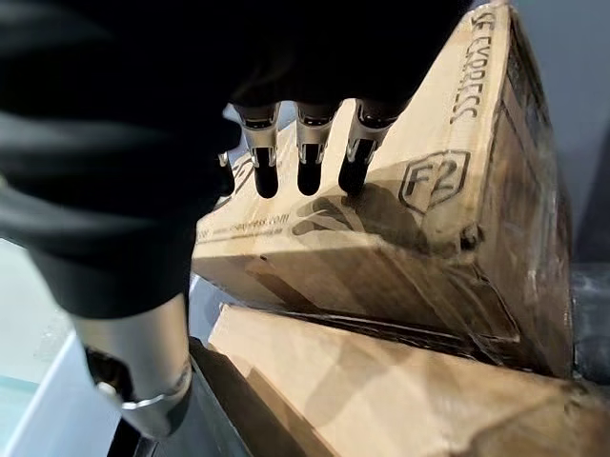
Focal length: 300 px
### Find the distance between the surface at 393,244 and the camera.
10.5 centimetres.

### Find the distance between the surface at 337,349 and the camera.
16.6 centimetres.

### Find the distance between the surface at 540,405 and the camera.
10.5 centimetres.

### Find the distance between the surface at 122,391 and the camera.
7.4 centimetres.

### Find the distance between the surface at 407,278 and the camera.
11.1 centimetres.

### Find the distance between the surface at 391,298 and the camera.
13.2 centimetres.

